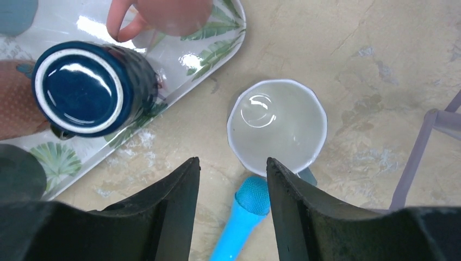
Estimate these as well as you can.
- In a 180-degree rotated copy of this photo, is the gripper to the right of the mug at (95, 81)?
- No
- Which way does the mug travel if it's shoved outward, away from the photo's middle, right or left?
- Left
